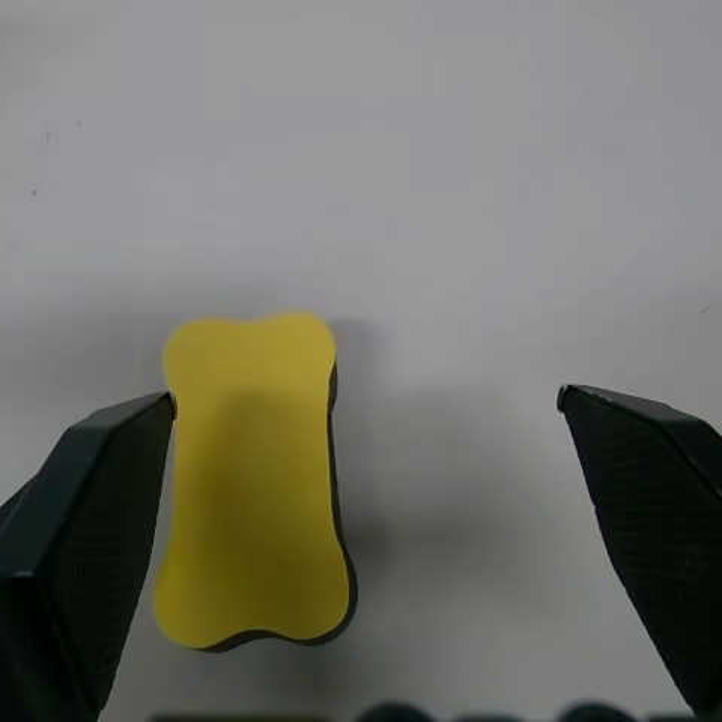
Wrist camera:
- the small yellow bone-shaped eraser at (x=254, y=479) span: 0.061 m
- the small yellow bone-shaped eraser at (x=254, y=479) span across: 0.030 m
- sensor-to-small yellow bone-shaped eraser at (x=254, y=479) distance: 0.110 m
